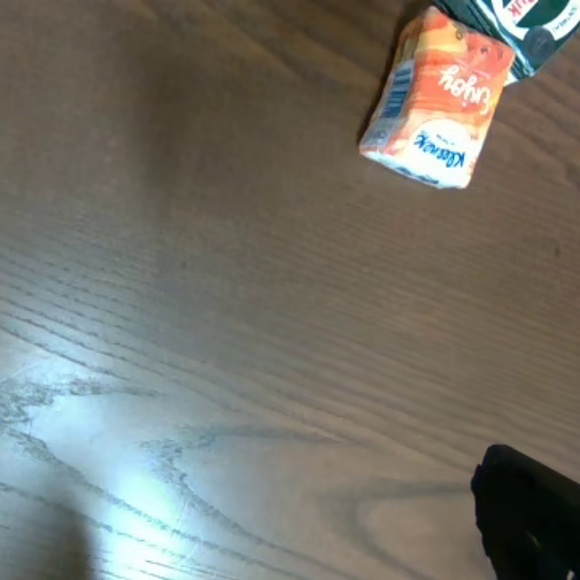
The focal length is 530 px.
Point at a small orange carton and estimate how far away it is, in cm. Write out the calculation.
Location: (450, 70)
Edges: (388, 79), (490, 118)
Apparent size = sqrt((490 - 388)**2 + (118 - 79)**2) = 109 px
Actual size ~ 5.3 cm
Distance from the camera = focal length * actual size / apparent size = 530 * 5.3 / 109 = 25.8 cm
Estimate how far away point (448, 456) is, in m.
0.32
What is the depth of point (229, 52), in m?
0.26
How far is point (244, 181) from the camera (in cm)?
27.4
